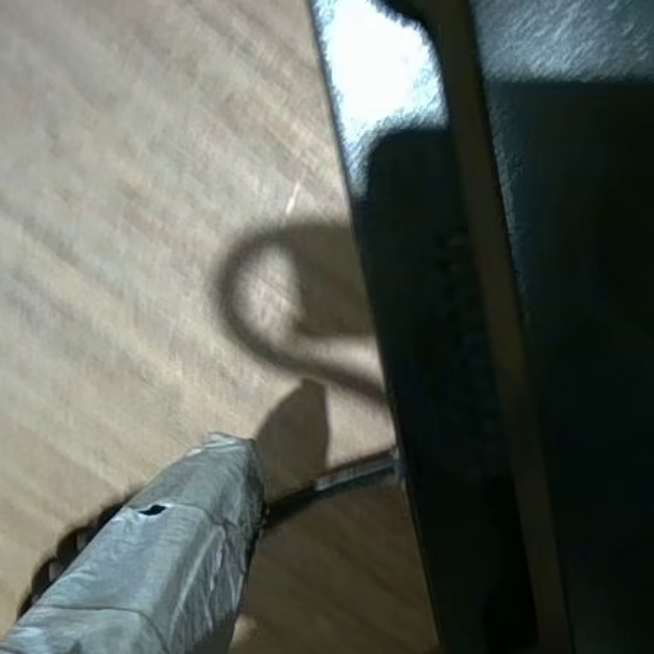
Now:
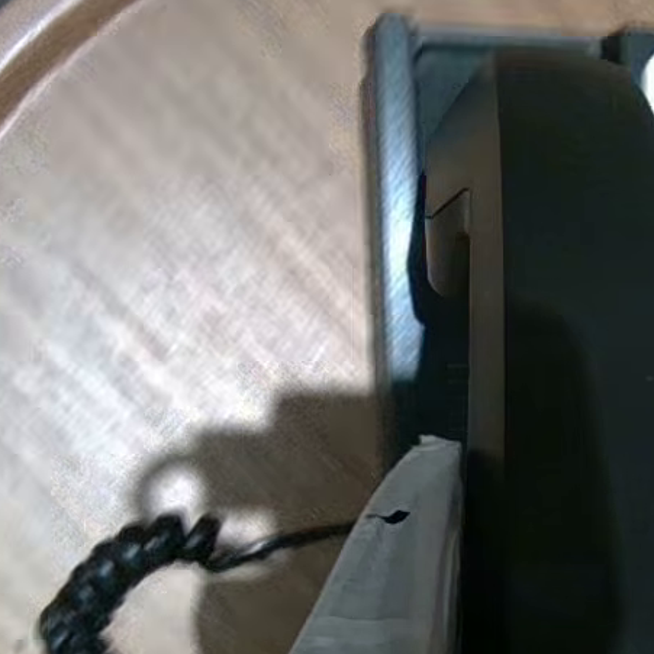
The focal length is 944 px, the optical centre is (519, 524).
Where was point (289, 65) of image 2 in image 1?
out of view
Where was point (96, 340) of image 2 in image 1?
out of view
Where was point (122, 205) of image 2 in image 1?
out of view
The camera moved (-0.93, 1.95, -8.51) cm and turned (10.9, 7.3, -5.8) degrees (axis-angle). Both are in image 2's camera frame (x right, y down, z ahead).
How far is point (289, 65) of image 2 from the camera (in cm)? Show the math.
Same point in image 1: out of view, so can't triangulate
Depth by eye: about 27.2 cm
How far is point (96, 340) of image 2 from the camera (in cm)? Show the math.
Same point in image 1: out of view, so can't triangulate
Depth by eye: about 26.8 cm
